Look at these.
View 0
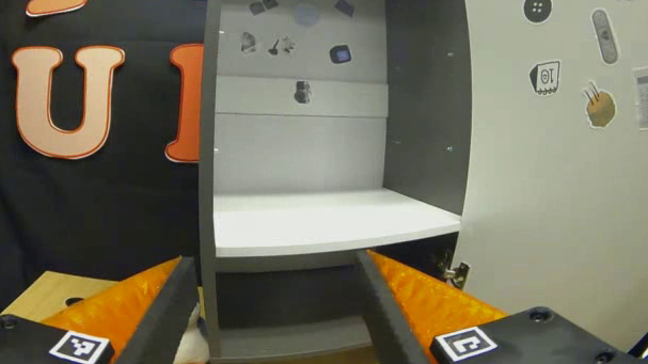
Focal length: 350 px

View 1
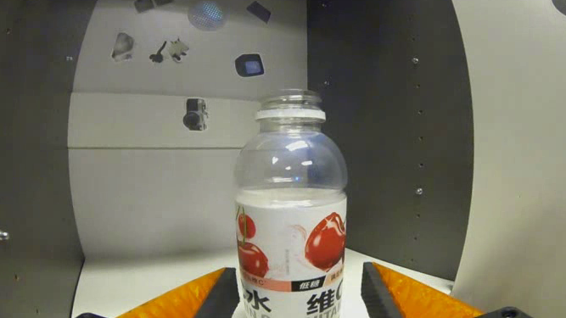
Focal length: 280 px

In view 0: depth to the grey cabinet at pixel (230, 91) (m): 0.587
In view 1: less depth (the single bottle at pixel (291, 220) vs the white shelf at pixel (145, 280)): single bottle
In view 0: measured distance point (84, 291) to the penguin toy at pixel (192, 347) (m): 0.407
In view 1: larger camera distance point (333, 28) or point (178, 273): point (333, 28)
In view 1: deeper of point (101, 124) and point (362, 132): point (362, 132)
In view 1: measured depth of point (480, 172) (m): 0.192
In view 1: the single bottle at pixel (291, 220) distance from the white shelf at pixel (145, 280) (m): 0.241
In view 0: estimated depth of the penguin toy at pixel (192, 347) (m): 0.469
